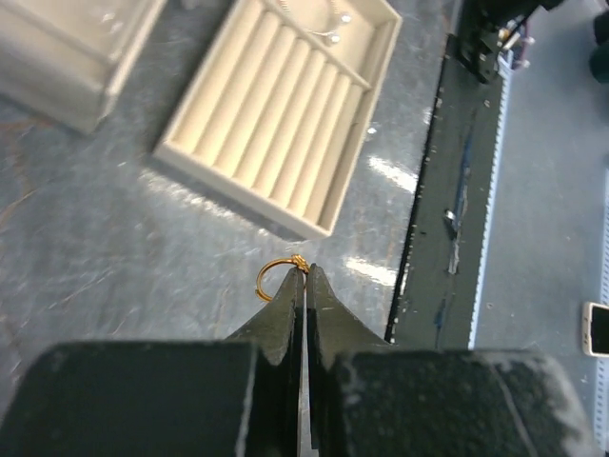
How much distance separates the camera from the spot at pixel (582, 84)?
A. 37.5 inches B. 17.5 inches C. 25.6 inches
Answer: C.
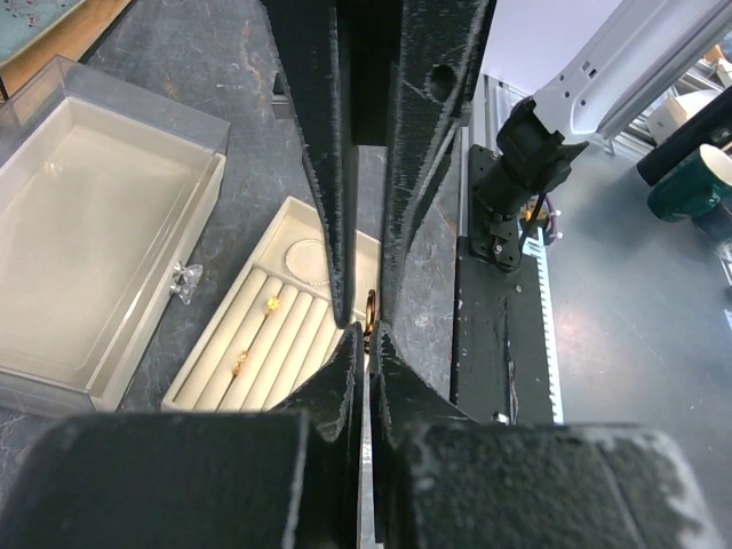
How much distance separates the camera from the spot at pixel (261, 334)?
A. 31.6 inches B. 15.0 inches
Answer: B.
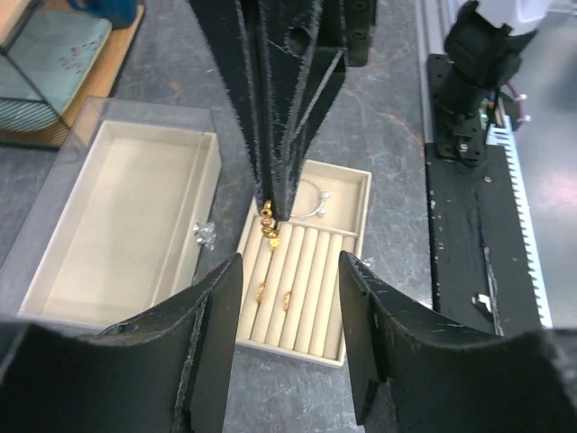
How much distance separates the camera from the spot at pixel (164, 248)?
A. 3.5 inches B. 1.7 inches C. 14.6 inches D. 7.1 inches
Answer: C.
